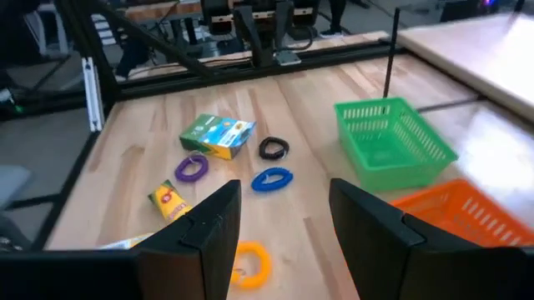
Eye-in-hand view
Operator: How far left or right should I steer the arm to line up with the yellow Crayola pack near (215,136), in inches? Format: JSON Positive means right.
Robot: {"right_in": -3.6}
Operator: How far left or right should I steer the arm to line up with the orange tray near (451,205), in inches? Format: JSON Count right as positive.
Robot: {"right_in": 7.6}
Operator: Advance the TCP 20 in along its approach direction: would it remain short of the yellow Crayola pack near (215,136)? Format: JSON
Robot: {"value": false}
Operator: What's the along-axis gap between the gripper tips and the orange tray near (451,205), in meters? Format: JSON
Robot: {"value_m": 0.159}
